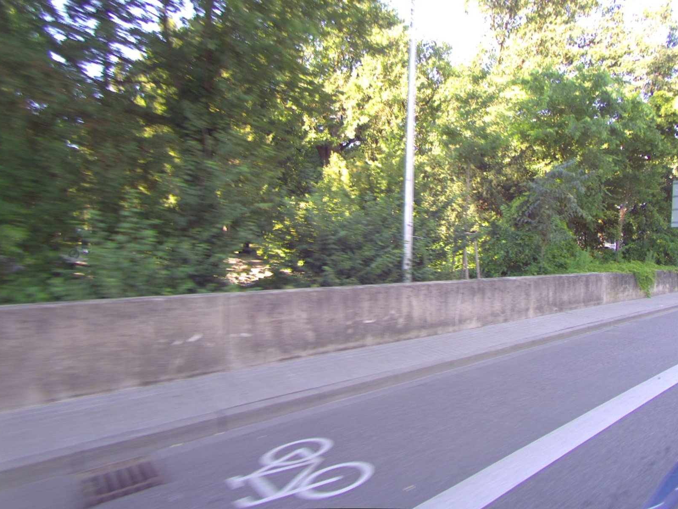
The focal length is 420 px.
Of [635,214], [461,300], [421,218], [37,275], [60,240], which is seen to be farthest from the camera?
[635,214]

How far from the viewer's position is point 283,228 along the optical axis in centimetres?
622

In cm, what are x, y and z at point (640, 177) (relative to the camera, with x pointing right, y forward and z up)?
(1099, 1489, 271)

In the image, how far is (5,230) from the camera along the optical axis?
14.1 ft

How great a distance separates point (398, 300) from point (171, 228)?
3.17 metres

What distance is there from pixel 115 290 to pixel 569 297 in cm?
884

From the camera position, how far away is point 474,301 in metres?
7.12

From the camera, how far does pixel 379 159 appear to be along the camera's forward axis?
400 inches

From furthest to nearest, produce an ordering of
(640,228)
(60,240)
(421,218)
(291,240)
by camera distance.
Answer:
(640,228) → (421,218) → (291,240) → (60,240)

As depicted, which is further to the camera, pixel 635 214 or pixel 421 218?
pixel 635 214

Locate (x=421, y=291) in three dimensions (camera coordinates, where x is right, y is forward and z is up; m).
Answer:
(1.25, 6.31, -0.54)

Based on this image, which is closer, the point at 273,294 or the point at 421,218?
the point at 273,294

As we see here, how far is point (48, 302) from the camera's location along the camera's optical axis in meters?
3.75

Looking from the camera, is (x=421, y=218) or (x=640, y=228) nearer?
(x=421, y=218)

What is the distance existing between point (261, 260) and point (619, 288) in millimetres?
9850

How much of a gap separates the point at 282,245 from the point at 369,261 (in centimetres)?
155

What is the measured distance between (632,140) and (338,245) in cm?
1432

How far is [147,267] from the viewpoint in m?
5.05

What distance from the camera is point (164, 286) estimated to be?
16.6ft

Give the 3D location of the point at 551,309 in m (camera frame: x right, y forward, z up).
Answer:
(4.46, 8.68, -1.11)

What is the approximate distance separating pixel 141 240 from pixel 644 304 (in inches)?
446

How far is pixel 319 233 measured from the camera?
6.12m

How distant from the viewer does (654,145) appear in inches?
580
